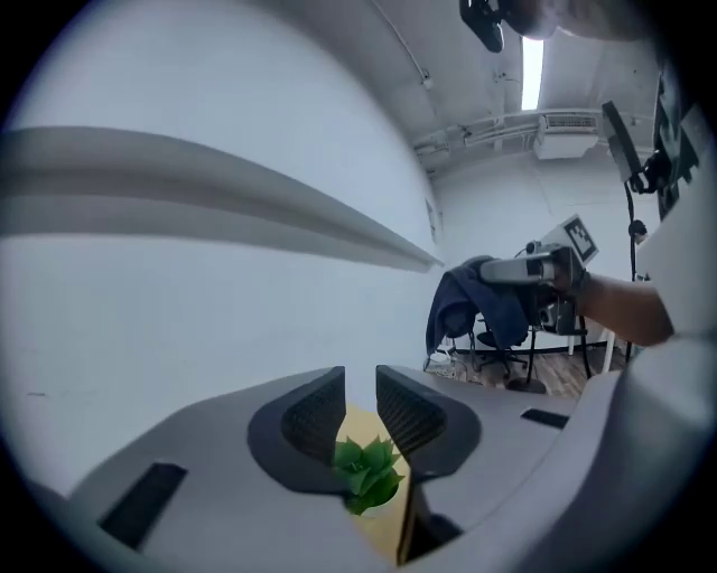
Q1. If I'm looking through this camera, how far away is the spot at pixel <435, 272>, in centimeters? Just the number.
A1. 219.9

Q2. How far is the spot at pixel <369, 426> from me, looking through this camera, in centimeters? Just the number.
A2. 44.3

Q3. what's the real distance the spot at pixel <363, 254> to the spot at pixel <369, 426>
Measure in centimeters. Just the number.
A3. 78.4

